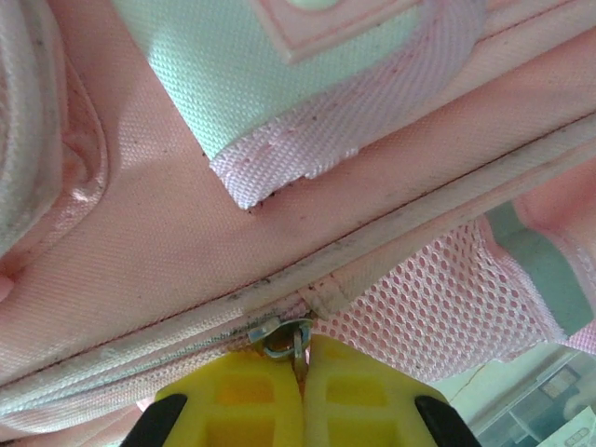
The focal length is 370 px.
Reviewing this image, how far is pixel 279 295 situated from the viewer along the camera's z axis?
0.075 metres

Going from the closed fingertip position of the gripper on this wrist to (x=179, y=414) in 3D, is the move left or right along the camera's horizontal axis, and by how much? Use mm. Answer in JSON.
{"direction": "left", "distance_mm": 20}

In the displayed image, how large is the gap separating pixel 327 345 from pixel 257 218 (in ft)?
0.110

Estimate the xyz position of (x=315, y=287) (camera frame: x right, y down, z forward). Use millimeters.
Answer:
(4, 13, 75)

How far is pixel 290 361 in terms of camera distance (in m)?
0.077

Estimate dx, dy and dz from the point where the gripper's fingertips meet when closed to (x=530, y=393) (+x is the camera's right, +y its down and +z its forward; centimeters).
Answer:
(12.0, 5.5, 9.4)

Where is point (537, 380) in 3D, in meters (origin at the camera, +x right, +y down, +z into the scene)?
(0.124, 0.081, 0.186)

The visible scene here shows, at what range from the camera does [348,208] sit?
0.250ft

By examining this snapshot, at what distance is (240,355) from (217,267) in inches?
0.79

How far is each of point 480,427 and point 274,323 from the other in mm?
181

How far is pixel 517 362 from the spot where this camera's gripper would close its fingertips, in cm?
14.9

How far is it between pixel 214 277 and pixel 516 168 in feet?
0.221

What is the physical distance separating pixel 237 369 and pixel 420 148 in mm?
59

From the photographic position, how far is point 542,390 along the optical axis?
187mm

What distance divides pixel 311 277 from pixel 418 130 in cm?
3.8

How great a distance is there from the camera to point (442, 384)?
0.190 m

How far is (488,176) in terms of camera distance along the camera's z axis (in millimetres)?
76

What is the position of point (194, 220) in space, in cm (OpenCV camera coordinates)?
(-2.2, -0.1, 7.7)

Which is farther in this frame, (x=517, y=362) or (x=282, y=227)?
(x=517, y=362)

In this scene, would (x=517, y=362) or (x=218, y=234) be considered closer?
(x=218, y=234)

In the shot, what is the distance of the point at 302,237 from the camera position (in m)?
0.076

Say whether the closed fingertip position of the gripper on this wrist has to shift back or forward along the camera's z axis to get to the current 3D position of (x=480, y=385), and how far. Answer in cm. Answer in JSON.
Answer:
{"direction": "forward", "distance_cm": 9.5}

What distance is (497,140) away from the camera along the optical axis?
77 millimetres

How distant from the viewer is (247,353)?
0.262 ft
